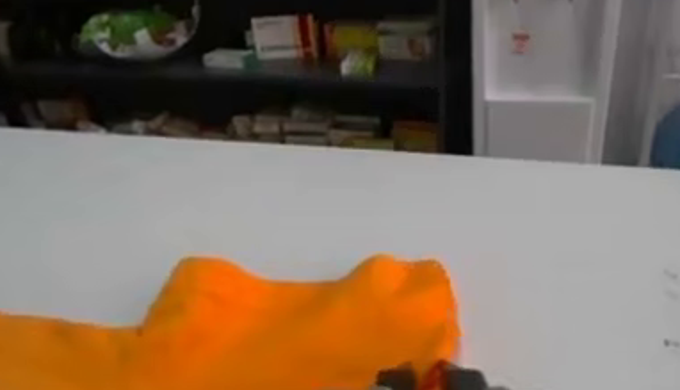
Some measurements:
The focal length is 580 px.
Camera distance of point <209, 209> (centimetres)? I'd say 37.0 cm.
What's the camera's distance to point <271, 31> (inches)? 67.6 in from the camera.
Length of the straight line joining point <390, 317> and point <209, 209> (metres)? 0.161 m
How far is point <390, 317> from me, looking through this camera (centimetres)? 25.3 cm.
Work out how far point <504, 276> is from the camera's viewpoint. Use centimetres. 27.4 cm, roughly.
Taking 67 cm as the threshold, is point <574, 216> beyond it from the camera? Nope.
